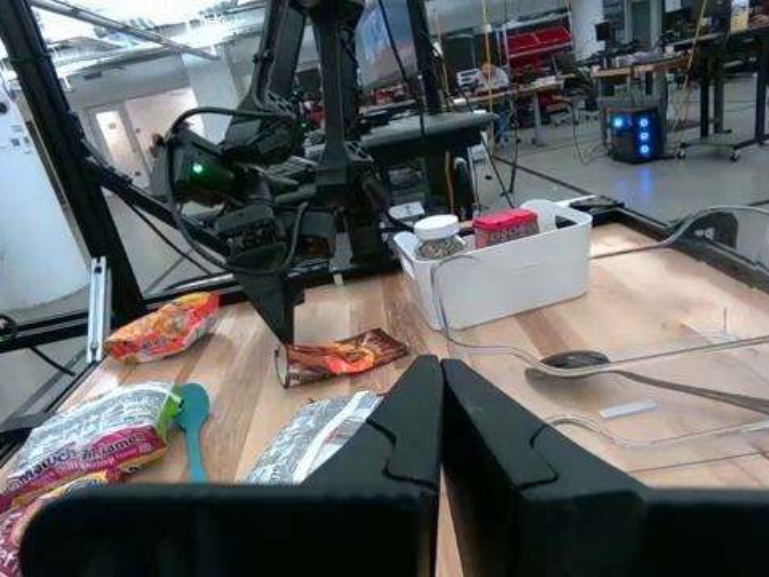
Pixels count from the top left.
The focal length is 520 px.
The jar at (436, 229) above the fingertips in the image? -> yes
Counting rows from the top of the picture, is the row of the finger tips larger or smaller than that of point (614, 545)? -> smaller
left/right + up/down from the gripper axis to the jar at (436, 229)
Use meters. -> right: 0.032 m, down: 0.069 m
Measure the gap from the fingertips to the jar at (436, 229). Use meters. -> 0.417 m
